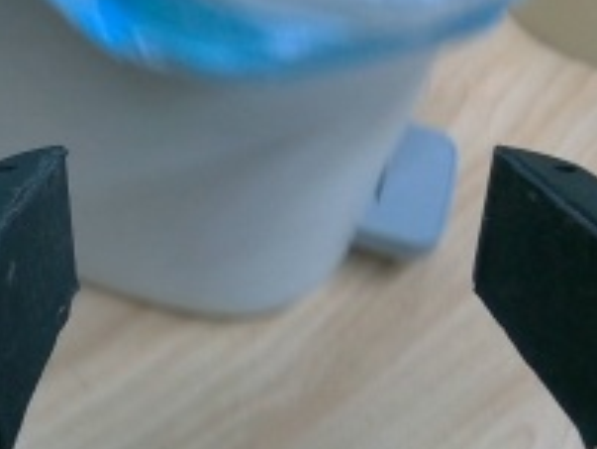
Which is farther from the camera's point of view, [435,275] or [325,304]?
[435,275]

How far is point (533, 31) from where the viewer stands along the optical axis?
412 mm

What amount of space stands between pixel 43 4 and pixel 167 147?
0.05 meters

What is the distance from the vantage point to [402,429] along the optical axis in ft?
0.74

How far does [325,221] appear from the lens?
208mm

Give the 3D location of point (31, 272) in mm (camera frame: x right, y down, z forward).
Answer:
(-37, 7, 85)

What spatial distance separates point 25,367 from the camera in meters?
0.08

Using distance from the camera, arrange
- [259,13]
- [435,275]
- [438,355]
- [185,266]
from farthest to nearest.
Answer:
[435,275]
[438,355]
[185,266]
[259,13]

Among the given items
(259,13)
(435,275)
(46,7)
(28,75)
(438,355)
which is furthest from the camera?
(435,275)

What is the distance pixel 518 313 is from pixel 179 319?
6.14 inches

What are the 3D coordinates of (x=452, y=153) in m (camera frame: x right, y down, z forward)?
(0.064, -0.030, 0.278)

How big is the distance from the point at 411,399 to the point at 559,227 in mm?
156

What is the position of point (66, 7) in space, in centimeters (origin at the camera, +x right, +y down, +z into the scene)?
(-4.3, -4.0, 11.5)

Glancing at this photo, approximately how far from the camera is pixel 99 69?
15.0 cm

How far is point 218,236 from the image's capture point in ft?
0.65

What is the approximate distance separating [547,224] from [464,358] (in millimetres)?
166

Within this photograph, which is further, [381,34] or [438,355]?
[438,355]

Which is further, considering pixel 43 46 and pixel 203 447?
pixel 203 447

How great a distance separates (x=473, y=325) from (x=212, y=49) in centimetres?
18.1

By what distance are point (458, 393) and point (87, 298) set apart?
0.456ft

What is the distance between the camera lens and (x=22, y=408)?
0.08m

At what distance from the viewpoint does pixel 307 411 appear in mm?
223

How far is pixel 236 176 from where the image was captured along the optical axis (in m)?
0.18
